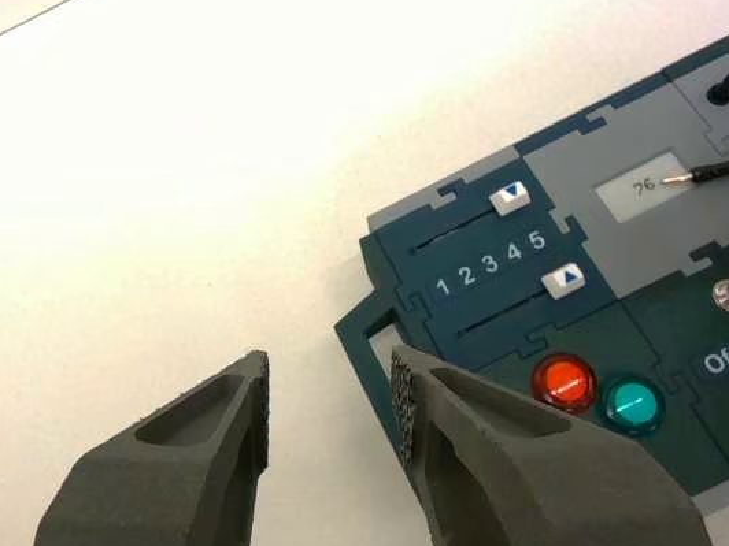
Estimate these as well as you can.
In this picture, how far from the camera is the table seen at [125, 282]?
46.0 cm

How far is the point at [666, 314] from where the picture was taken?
33.7 cm

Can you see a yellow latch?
No

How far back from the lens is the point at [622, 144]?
36.7 cm

